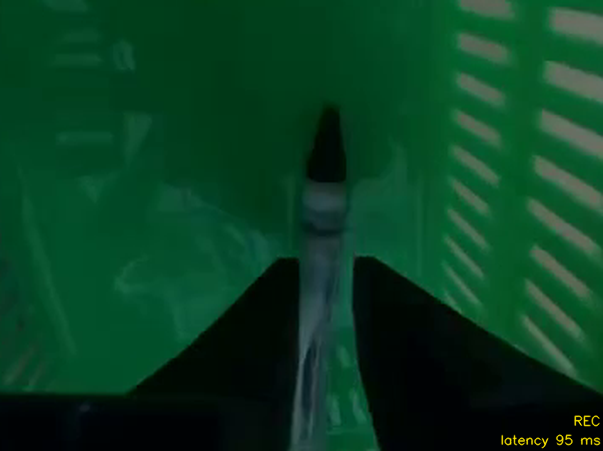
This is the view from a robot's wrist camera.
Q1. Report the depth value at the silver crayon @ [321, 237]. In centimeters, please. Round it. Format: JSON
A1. {"result_cm": 11}

